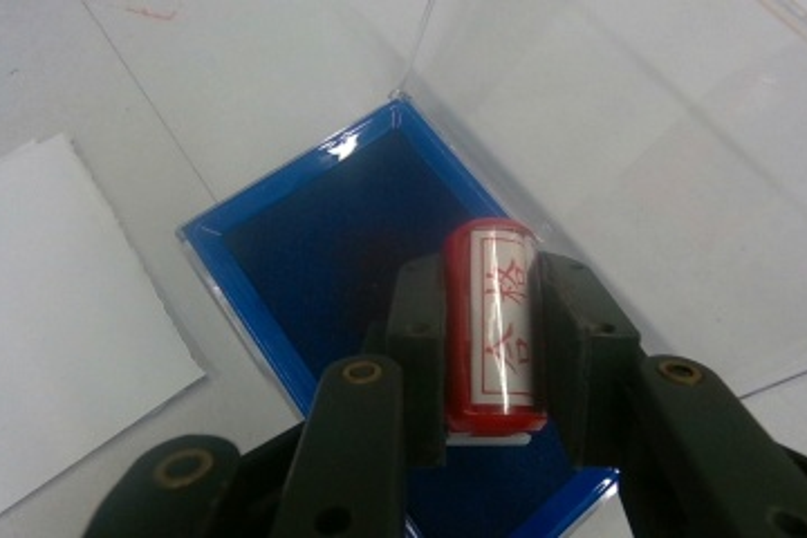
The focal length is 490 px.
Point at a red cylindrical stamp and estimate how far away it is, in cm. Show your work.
Position in the image: (492, 297)
Edges: (487, 221), (497, 436)
Size in pixels = sqrt((497 - 487)**2 + (436 - 221)**2) = 215 px
Actual size ~ 4.2 cm
Depth = focal length * actual size / size in pixels = 490 * 4.2 / 215 = 9.6 cm
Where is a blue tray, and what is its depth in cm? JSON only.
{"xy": [303, 243], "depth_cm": 14.6}
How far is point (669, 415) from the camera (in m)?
0.06
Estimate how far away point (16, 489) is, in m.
0.13
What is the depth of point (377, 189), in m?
0.15
